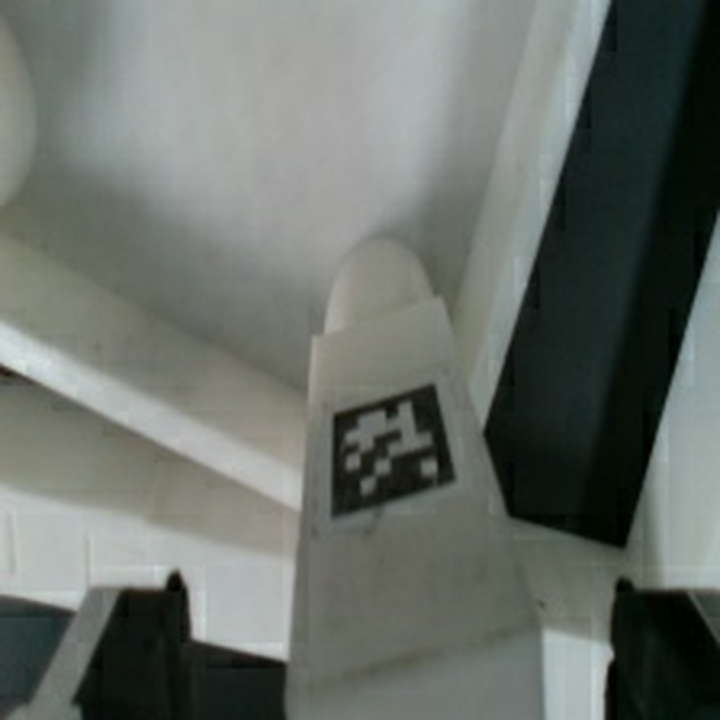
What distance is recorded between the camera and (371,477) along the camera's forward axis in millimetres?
83

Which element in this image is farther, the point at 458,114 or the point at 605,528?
the point at 605,528

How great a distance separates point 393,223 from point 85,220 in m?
0.085

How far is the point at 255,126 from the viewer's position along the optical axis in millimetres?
135

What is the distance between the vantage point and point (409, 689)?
0.060 meters

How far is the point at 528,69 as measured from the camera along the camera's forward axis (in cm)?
13.1

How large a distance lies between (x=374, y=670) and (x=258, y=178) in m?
0.096

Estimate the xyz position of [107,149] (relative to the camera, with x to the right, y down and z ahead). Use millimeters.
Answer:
(-68, -31, 136)

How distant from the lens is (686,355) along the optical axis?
155mm

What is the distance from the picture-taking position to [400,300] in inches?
5.00

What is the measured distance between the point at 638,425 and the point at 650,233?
0.037 metres

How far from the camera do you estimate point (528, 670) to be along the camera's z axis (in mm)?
60

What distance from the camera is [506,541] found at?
0.068 meters

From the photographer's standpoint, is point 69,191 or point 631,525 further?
point 631,525

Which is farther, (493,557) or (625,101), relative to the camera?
(625,101)

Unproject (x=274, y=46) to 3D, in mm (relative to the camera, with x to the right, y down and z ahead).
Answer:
(-23, -44, 130)

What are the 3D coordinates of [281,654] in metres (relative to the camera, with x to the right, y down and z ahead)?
(-0.024, 0.048, 0.145)

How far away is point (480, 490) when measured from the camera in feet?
0.249

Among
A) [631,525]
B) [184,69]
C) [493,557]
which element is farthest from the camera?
[631,525]

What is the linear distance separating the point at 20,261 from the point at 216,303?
5.1cm

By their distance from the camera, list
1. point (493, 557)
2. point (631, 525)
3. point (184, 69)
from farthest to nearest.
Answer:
point (631, 525)
point (184, 69)
point (493, 557)

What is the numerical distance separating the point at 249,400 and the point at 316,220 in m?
0.034
